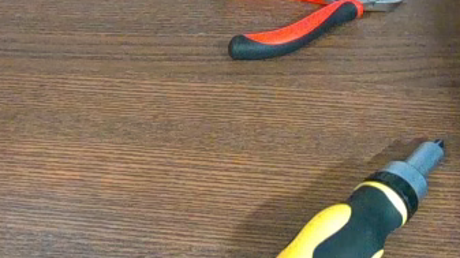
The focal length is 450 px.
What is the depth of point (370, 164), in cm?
21.6
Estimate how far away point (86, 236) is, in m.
0.20
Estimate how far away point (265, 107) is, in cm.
23.4
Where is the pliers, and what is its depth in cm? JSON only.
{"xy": [344, 0], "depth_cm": 25.2}
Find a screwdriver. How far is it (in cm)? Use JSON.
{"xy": [332, 254], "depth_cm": 16.3}
